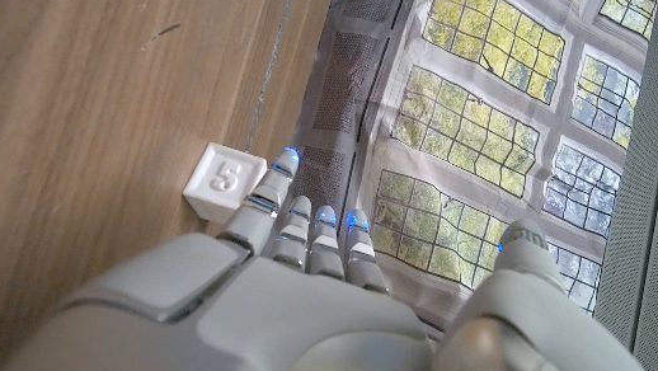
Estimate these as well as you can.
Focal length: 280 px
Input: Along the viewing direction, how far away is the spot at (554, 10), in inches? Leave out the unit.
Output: 26
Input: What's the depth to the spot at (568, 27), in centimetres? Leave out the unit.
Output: 67
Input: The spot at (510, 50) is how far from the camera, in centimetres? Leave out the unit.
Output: 64
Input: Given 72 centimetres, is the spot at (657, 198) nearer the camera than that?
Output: nope
